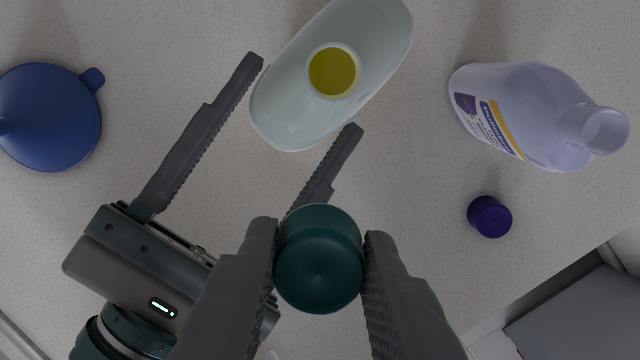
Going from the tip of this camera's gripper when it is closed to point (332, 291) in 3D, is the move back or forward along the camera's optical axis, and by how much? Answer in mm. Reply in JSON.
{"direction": "back", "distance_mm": 22}

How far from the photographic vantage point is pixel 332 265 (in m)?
0.182

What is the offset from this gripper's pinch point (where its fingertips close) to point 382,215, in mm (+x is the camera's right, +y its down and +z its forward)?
(70, 10, 330)

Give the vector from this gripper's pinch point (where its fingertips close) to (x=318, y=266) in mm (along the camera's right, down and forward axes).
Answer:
(0, 3, -24)

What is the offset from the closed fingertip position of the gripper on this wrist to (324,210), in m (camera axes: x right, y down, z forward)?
(0.002, -0.017, -0.007)

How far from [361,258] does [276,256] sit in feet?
0.105

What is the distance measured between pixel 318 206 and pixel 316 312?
4.4 cm

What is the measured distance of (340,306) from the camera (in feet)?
0.608

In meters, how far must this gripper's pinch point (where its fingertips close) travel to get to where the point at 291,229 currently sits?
0.023

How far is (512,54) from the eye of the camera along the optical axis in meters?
0.497

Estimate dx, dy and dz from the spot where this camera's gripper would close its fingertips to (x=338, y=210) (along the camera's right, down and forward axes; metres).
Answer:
(0.008, -0.017, -0.001)

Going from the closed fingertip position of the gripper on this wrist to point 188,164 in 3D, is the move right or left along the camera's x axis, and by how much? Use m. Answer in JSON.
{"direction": "left", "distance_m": 0.083}

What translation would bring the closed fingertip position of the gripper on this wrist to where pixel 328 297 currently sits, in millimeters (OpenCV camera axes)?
(4, 15, -21)

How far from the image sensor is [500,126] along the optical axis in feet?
1.235

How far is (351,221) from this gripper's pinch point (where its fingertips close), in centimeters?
1.9

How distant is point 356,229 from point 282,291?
0.041 metres

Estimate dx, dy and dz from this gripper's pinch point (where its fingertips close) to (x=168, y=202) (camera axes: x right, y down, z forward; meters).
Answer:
(-0.099, -0.015, 0.110)

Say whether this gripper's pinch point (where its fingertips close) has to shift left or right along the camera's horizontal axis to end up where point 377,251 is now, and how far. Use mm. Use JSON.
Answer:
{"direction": "right", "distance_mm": 22}

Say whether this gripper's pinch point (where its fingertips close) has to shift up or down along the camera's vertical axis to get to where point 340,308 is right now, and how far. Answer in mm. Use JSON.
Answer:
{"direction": "down", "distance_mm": 19}

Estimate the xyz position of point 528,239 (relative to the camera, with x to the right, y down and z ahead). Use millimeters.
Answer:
(235, 67, 543)
